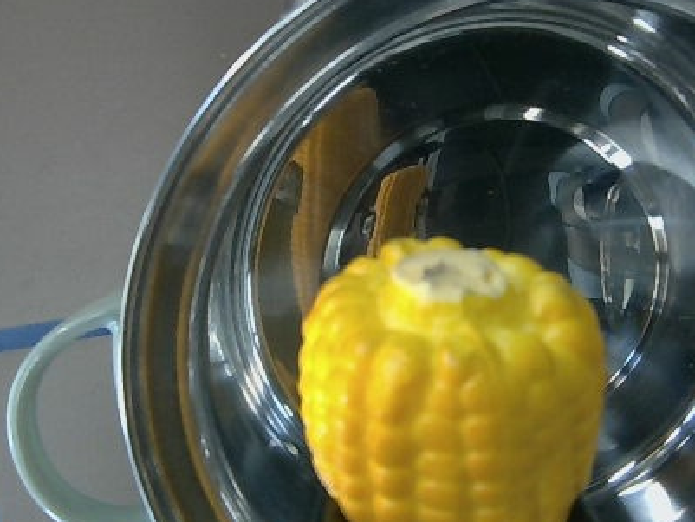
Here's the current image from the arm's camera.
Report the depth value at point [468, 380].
0.117 meters

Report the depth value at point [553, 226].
0.319 meters

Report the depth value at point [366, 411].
0.119 meters

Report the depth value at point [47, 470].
0.238 meters

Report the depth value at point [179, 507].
0.224 meters

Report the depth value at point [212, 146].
0.203 meters

